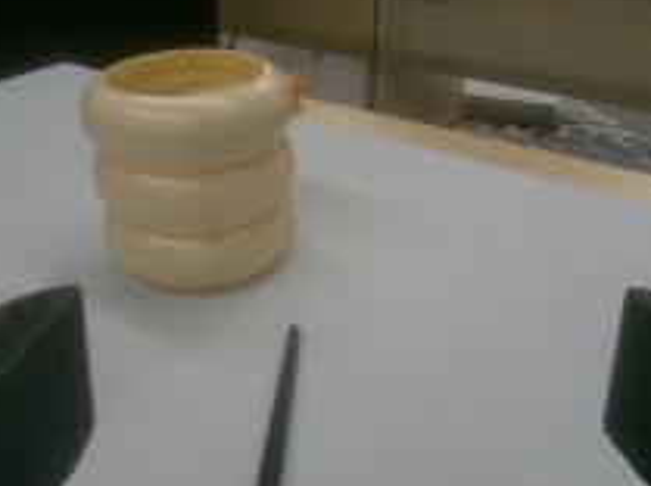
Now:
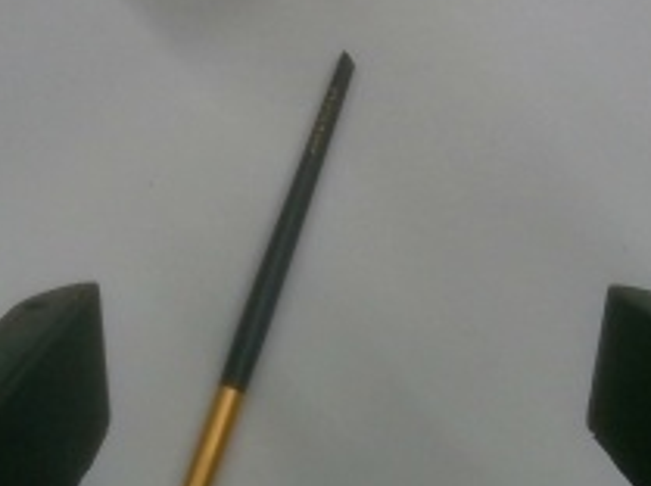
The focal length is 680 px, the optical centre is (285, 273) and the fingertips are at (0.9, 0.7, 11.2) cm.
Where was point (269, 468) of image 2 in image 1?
out of view
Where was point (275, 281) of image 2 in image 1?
[280, 441]
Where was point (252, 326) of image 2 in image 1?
[270, 470]
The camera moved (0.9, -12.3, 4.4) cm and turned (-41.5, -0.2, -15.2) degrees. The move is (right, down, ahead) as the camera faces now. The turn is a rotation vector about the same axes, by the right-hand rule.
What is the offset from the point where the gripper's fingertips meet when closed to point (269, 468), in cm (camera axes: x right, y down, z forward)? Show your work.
Same point in image 1: out of view, so can't triangulate
Depth ≈ 17.7 cm
Right of the camera = (x - centre x) * depth / focal length = (269 - 285) * 17.7 / 680 = -0.4 cm
Down from the camera = (y - centre y) * depth / focal length = (468 - 273) * 17.7 / 680 = 5.1 cm
Offset = (right, down, depth) - fingertips = (-0.4, 5.1, 17.7) - (0.9, 0.7, 11.2) = (-1.3, 4.4, 6.5) cm
Between the fingers? no
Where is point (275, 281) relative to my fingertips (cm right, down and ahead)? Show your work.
Same point in image 1: (280, 441)
Lens distortion: small
Corrected for the turn = (280, 441) rotated by (41.5, 0.2, 15.2) degrees = (306, -84)
Parallax in y = -84 - 281 = -365 px
Pixels from centre = -84 - 273 = -357 px
Depth = (focal length * move down - pixels from centre * move ahead) / parallax = (680 * (-12.3) - (-357) * 4.4) / (-365) = (-8364 - (-1570.8)) / (-365) = -6793.2 / (-365) = 18.6 cm
Right of the camera = (x - centre x) * depth / focal length = (275 - 285) * 18.6 / 680 = -0.3 cm
Down from the camera = (y - centre y) * depth / focal length = (281 - 273) * 18.6 / 680 = 0.2 cm
Offset = (right, down, depth) - fingertips = (-0.3, 0.2, 18.6) - (0.9, 0.7, 11.2) = (-1.2, -0.5, 7.4) cm
Between the fingers? no
